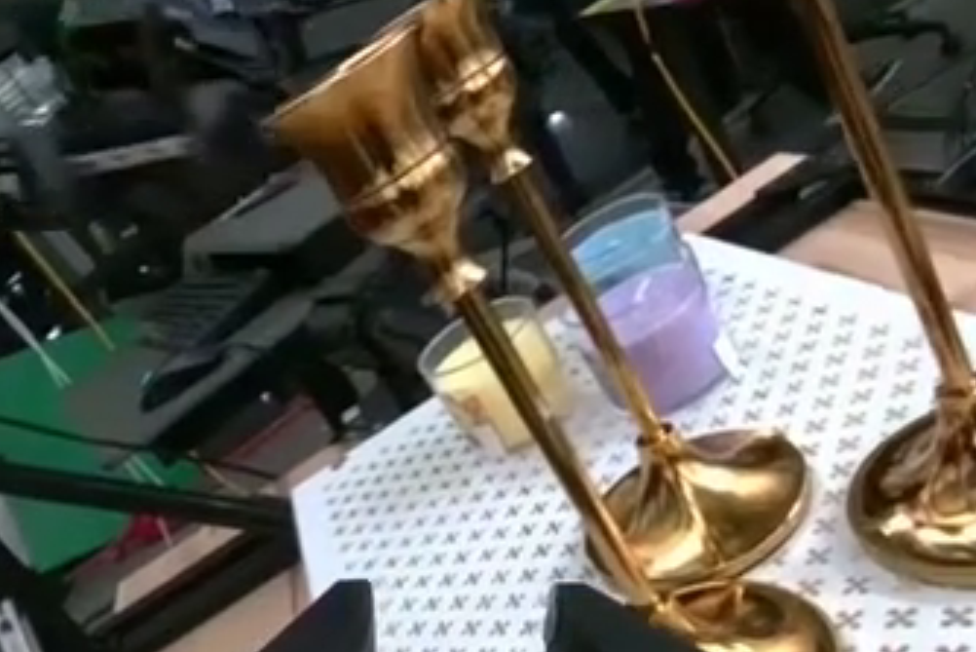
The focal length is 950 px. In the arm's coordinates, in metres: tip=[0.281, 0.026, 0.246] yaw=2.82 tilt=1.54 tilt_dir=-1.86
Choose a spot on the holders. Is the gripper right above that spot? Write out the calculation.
Holders: at (694, 489)
Where the gripper would land: below the image
Error right in the image ≈ 0.034 m
Error up in the image ≈ 0.141 m
Image right, in the arm's axes = (cos(yaw), sin(yaw)) = (cos(2.82), sin(2.82)) = (-0.949, 0.316)
Image up, in the arm's axes = (-sin(yaw), cos(yaw)) = (-0.316, -0.949)
Move = error right × image right + error up × image up = 0.034 × (-0.949, 0.316) + 0.141 × (-0.316, -0.949) = (-0.077, -0.123) m
Goal = tip + move = (0.281, 0.026) + (-0.077, -0.123) = (0.204, -0.097) m
Distance to move = √((-0.077)² + (-0.123)²) = 0.145 m
Lined up (within 0.02 m)? 0.145 ≥ 0.02, so no
